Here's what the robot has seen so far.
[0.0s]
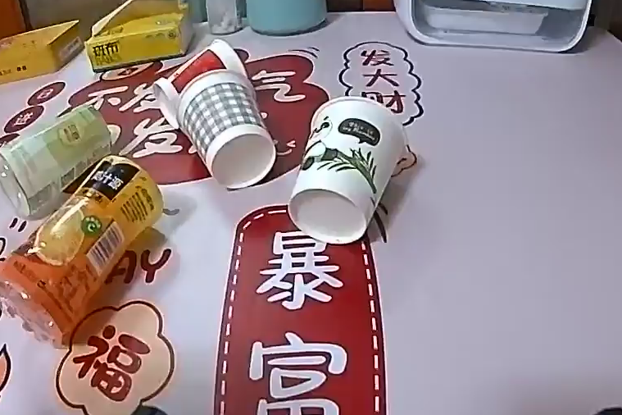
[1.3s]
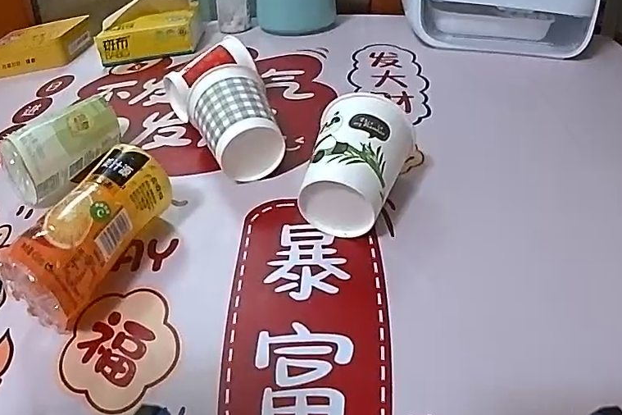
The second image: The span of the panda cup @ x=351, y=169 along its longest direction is 4.2 inches.
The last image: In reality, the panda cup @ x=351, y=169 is 2.3 inches wide.
